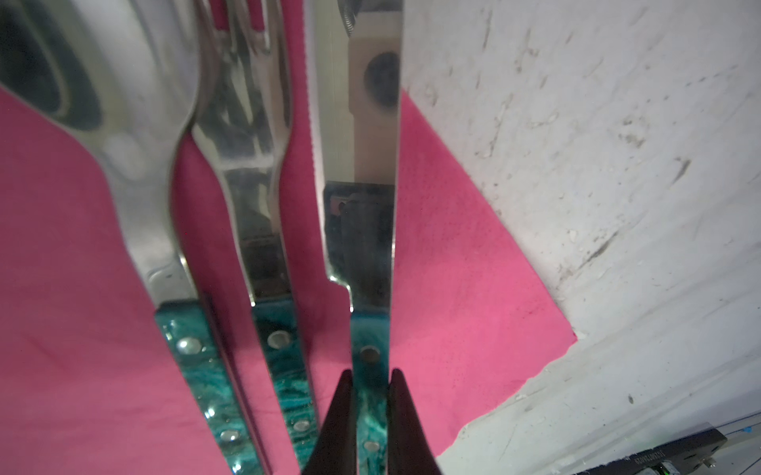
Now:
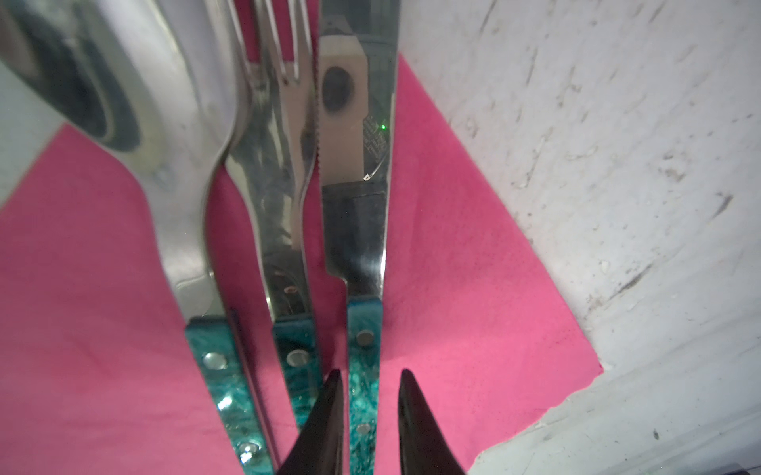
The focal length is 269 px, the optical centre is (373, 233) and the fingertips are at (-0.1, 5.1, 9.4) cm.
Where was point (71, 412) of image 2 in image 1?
[32, 413]
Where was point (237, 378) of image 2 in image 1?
[214, 362]
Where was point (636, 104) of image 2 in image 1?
[593, 68]
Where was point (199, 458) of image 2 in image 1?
[177, 451]
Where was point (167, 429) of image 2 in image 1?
[139, 424]
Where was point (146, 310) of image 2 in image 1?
[110, 299]
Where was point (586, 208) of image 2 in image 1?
[551, 177]
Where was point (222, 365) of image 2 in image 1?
[198, 349]
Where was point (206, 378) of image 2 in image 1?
[181, 365]
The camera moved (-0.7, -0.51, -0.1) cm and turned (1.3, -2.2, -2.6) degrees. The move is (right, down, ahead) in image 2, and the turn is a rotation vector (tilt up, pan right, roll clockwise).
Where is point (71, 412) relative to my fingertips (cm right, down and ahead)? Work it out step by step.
Same point in image 1: (32, 413)
Lens distortion: small
Without the rotation = (32, 413) rotated by (-1.3, 2.2, 2.6) degrees = (46, 398)
Shift in x = 46 - 71 = -25 px
Pixels from centre = 46 - 373 = -327 px
Depth = (focal length · move right - pixels from centre · move ahead) / shift = (269 · (-0.7) - (-327) · (-0.1)) / (-25) = (-188.3 - 32.7) / (-25) = -221 / (-25) = 8.8 cm
Right of the camera ≈ -10.0 cm
Down from the camera ≈ 5.6 cm
From the fingertips = (right, down, depth) - fingertips = (-10.0, 5.6, 8.8) - (-0.1, 5.1, 9.4) = (-9.9, 0.5, -0.6) cm
Between the fingers? no
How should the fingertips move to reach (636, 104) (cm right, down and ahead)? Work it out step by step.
Same point in image 1: (593, 68)
Lens distortion: small, but non-square pixels can throw off triangulation
Depth ≈ 7.7 cm
Right of the camera ≈ 7.6 cm
Down from the camera ≈ -3.5 cm
From the fingertips = (right, down, depth) - fingertips = (7.6, -3.5, 7.7) - (-0.1, 5.1, 9.4) = (7.7, -8.6, -1.7) cm
Between the fingers? no
